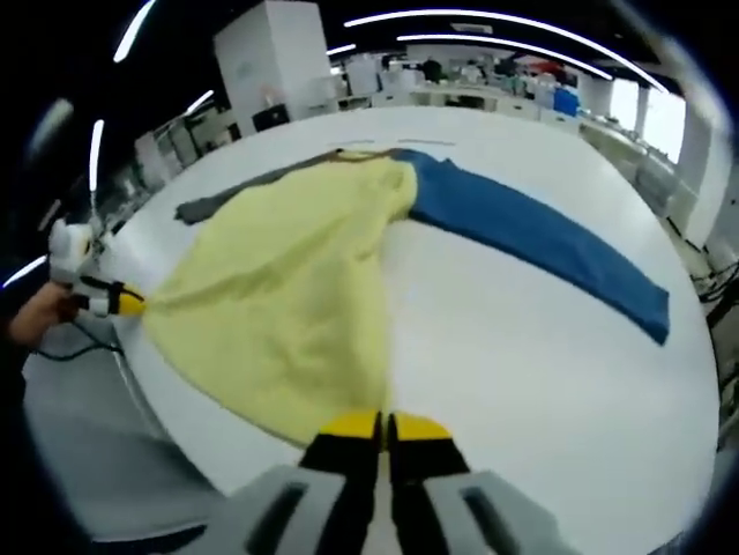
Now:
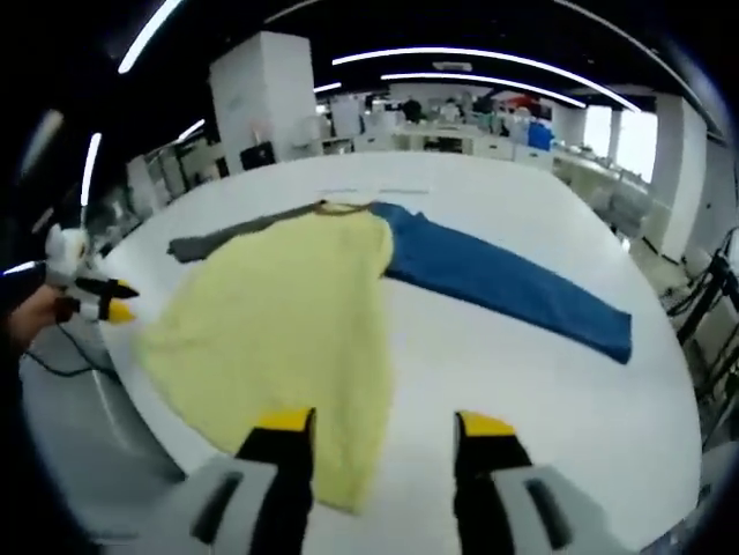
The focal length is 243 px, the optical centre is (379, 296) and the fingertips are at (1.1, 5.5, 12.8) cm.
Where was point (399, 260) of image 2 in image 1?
[424, 203]
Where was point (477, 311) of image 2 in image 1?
[506, 261]
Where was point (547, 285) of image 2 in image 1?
[583, 242]
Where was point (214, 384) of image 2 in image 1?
[215, 346]
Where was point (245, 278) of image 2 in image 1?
[252, 231]
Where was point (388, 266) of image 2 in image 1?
[411, 208]
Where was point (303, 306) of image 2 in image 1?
[314, 257]
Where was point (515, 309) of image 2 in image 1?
[549, 262]
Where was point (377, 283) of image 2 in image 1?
[398, 228]
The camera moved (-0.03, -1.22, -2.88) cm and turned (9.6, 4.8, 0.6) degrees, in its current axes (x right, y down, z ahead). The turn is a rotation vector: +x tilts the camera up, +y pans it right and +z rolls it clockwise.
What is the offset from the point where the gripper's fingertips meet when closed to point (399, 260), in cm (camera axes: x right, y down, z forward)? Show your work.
Match in image 1: (424, 203)
Lens distortion: too large to triangulate
Estimated depth ≈ 28.3 cm
Right of the camera = (x - centre x) × depth / focal length = (399 - 379) × 28.3 / 243 = 2.3 cm
Down from the camera = (y - centre y) × depth / focal length = (260 - 296) × 28.3 / 243 = -4.2 cm
Offset = (right, down, depth) - fingertips = (2.3, -4.2, 28.3) - (1.1, 5.5, 12.8) = (1.2, -9.7, 15.5) cm
Between the fingers? no
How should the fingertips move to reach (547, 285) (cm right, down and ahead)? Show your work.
Match in image 1: (583, 242)
Lens distortion: too large to triangulate
Estimated depth ≈ 23.1 cm
Right of the camera ≈ 19.3 cm
Down from the camera ≈ -1.3 cm
Offset = (right, down, depth) - fingertips = (19.3, -1.3, 23.1) - (1.1, 5.5, 12.8) = (18.2, -6.8, 10.3) cm
Between the fingers? no
